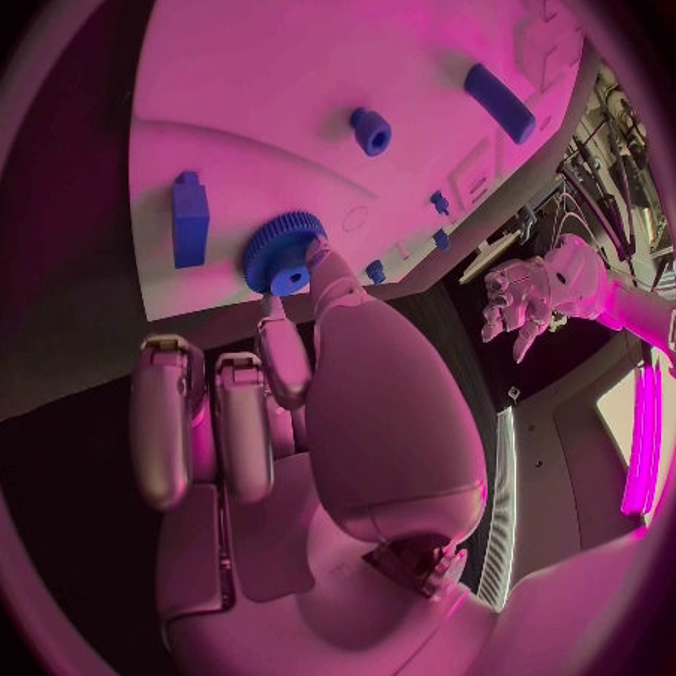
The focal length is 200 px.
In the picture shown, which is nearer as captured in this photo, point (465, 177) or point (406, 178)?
point (406, 178)

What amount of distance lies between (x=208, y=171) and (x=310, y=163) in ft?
0.156

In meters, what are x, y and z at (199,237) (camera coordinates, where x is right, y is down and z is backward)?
(-0.048, -0.028, -0.056)

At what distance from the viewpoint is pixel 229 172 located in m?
0.064

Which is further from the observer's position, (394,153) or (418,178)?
(418,178)

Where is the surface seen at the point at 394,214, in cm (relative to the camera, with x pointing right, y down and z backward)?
(5.2, -9.0, -16.8)

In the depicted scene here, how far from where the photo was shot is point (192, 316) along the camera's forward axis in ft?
0.437

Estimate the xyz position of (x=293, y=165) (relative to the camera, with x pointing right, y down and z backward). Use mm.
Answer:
(-20, -64, -79)

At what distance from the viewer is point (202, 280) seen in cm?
10.7

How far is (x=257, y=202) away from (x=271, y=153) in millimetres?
24

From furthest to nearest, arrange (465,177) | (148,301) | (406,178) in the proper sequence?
(465,177), (406,178), (148,301)

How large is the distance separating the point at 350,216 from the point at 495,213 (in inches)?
17.01

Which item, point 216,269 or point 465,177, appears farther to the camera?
point 465,177

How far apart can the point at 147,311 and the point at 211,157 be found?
0.096 metres

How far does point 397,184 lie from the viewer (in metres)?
0.125

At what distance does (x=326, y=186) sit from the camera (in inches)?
4.04

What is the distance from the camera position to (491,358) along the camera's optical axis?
2.424 m

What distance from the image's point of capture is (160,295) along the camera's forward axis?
9.3 cm

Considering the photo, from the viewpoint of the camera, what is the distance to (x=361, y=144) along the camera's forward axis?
6.3cm

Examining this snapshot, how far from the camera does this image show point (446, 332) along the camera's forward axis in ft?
5.765

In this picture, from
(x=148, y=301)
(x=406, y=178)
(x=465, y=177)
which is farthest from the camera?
(x=465, y=177)

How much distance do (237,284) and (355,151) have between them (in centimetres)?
10.4

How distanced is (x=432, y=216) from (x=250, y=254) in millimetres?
210
